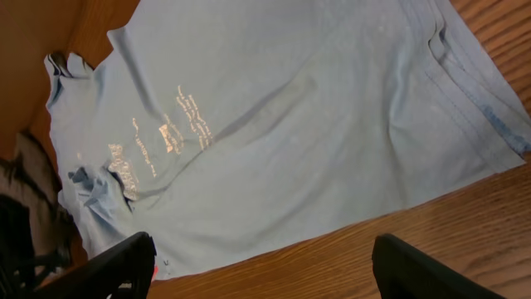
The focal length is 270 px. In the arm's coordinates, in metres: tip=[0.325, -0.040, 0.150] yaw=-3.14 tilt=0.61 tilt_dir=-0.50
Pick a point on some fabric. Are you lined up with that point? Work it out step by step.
Fabric: pixel (283, 117)
Going straight down, the gripper lands at: (361, 165)
Gap right in the picture: about -0.076 m
Gap up in the picture: about 0.038 m
Picture right, in the arm's axes = (cos(yaw), sin(yaw)) = (cos(-3.14), sin(-3.14)) = (-1.000, -0.002)
Picture up, in the arm's axes = (-sin(yaw), cos(yaw)) = (0.002, -1.000)
Move = gap right * picture right + gap up * picture up = -0.076 * (-1.000, -0.002) + 0.038 * (0.002, -1.000) = (0.076, -0.038) m
Goal = tip + move = (0.325, -0.040) + (0.076, -0.038) = (0.401, -0.078) m
Length of the move = sqrt(0.076^2 + (-0.038)^2) = 0.085 m
Lined up (within 0.02 m)? 0.085 >= 0.02, so no
